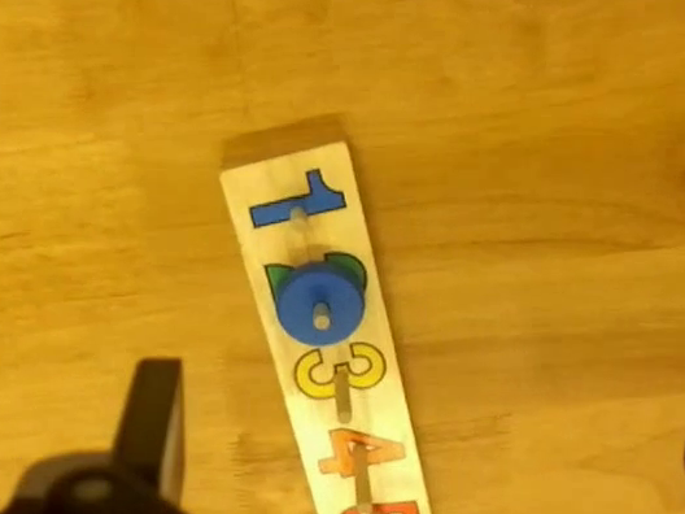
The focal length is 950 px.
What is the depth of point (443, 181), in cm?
39.7
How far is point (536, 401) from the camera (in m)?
0.446
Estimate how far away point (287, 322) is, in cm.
40.9
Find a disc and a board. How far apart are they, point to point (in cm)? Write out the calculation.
Disc: pixel (297, 301), depth ≈ 40.4 cm
Board: pixel (313, 417), depth ≈ 44.2 cm
Difference across the image ≈ 5.5 cm
Depth difference = 44.2 − 40.4 = 3.8 cm
Straight-line distance = √(difference across the image² + depth difference²) = √(5.5² + 3.8²) = 6.7 cm
